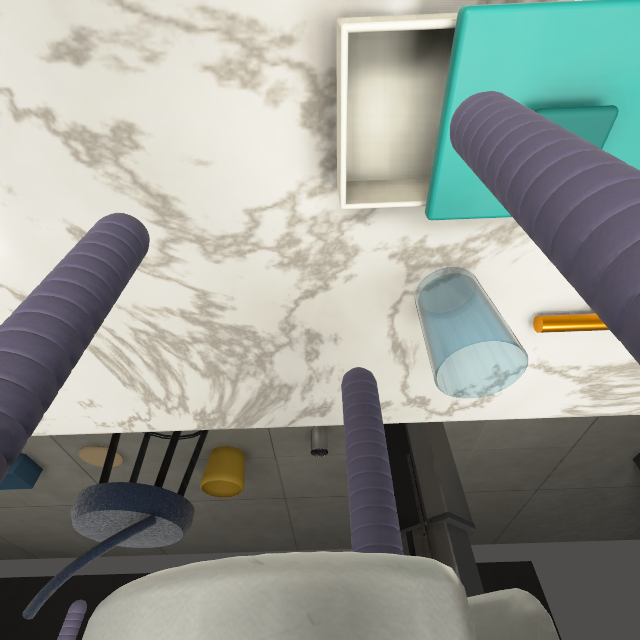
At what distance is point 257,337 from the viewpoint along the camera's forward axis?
39.6 cm

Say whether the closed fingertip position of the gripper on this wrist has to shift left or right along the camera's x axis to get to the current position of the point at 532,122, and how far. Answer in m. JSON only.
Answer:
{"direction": "right", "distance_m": 0.043}

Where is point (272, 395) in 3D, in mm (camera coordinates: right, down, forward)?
(-60, 95, 465)

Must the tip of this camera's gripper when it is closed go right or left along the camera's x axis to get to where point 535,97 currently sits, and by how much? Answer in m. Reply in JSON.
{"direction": "right", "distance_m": 0.117}

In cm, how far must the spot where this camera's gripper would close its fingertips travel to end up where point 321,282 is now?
21.0

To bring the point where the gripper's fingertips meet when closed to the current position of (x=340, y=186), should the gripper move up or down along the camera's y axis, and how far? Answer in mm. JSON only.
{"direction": "up", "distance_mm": 66}

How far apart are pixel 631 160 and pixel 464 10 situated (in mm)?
137

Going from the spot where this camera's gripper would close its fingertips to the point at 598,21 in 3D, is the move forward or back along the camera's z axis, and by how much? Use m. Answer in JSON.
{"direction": "forward", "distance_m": 0.039}

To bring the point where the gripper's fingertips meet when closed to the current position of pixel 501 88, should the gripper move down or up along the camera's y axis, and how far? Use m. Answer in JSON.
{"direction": "up", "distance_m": 0.101}

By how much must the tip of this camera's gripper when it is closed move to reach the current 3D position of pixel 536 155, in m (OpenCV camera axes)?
(0.040, -0.007, -0.073)

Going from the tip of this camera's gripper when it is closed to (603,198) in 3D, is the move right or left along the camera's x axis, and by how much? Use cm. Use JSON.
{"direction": "right", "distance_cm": 4.0}

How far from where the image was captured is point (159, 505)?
3.755ft

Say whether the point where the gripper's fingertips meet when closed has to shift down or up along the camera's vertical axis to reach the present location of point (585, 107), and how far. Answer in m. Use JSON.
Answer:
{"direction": "up", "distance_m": 0.089}

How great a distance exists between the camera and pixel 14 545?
11.331 ft

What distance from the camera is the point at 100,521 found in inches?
45.49

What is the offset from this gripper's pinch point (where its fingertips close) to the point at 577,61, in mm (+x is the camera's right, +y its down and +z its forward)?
(132, -110, 49)

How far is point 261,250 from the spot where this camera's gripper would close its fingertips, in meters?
0.196

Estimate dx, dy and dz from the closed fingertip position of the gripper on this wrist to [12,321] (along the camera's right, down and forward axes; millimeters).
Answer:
(-65, 22, -59)

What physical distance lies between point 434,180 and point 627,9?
11.0 centimetres
